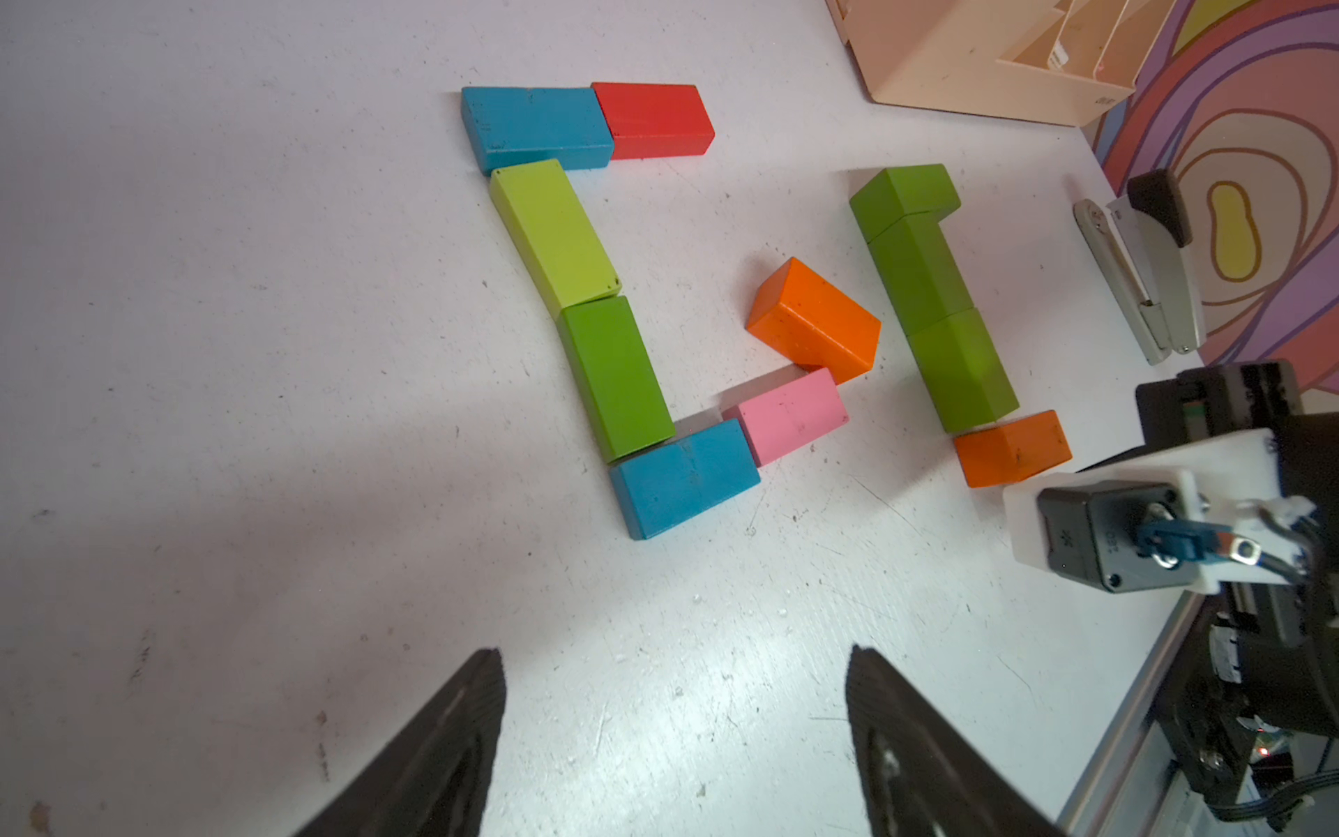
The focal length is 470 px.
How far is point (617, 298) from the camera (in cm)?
19.7
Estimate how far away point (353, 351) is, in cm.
16.6
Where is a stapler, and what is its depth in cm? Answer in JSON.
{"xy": [1145, 282], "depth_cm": 41.1}
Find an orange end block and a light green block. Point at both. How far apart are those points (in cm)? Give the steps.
Orange end block: pixel (1010, 450), depth ≈ 25.7 cm
Light green block: pixel (554, 239), depth ≈ 19.3 cm
Difference across the image ≈ 25.0 cm
Depth difference = 25.7 - 19.3 = 6.4 cm
Straight-line distance = √(difference across the image² + depth difference²) = √(25.0² + 6.4²) = 25.8 cm
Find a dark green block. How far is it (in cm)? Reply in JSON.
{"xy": [616, 377], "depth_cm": 18.9}
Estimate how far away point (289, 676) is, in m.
0.14
